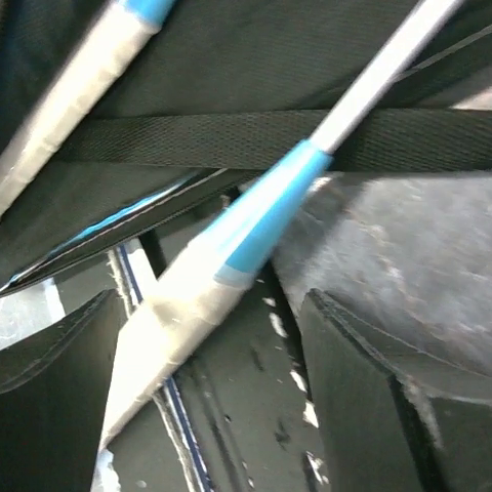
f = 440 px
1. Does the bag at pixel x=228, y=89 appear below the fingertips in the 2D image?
No.
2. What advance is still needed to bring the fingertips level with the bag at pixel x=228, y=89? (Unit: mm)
65 mm more.
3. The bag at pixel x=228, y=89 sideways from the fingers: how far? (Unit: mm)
Something like 6 mm right.
